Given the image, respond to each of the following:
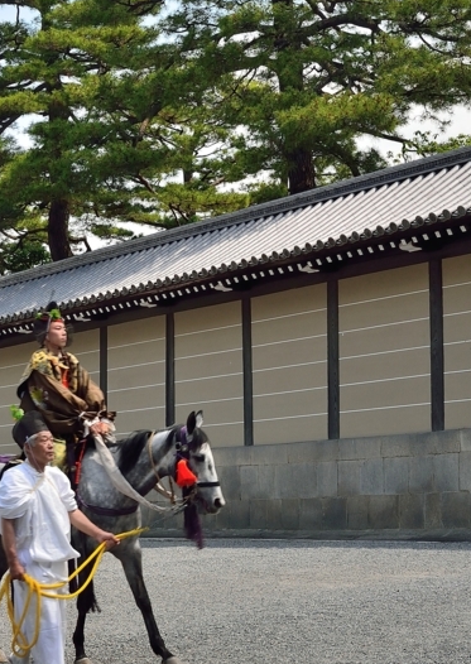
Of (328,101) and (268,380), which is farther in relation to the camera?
(328,101)

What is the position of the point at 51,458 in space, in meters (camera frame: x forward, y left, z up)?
(7.37, 1.02, -0.71)

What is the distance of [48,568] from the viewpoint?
7173 mm

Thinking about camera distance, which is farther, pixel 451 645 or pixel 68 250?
pixel 68 250

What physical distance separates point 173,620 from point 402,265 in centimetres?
816

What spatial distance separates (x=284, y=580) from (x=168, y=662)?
391 centimetres

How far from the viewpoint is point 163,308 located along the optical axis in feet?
64.5

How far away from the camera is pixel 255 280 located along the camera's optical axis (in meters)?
17.7

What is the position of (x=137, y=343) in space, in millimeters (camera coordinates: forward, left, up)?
(20236, 1501, -183)

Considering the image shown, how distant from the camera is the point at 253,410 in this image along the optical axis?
60.0 feet

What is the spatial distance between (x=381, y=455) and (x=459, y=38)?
1304cm

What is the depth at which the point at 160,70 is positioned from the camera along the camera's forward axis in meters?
27.8

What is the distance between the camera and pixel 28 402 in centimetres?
842

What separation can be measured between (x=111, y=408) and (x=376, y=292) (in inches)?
215

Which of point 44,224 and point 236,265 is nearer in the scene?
point 236,265

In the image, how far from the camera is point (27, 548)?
283 inches

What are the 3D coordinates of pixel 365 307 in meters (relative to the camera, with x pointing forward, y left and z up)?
(16.84, -1.64, 0.31)

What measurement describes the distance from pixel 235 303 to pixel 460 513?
4.86 m

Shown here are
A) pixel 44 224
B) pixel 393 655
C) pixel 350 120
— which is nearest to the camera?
pixel 393 655

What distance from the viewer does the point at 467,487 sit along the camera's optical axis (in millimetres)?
15212

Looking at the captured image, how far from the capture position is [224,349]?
18.8m

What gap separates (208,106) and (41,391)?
20.5 m

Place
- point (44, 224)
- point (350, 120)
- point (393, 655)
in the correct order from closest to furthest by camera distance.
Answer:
point (393, 655), point (350, 120), point (44, 224)
